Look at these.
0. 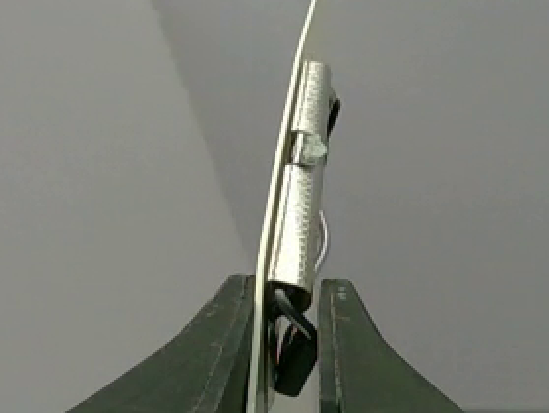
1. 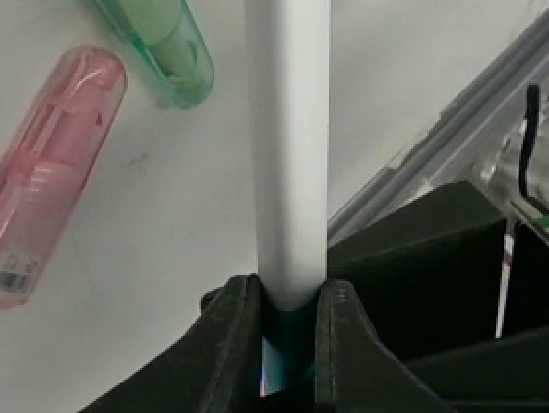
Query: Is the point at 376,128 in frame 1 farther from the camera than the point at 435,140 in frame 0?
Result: no
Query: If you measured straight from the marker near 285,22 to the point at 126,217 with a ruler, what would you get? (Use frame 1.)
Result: 7.3 in
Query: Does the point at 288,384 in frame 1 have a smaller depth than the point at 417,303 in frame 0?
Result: yes
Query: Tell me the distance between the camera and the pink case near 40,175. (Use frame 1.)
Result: 9.3 in
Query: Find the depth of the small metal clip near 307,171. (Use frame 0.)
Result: 6.0 in
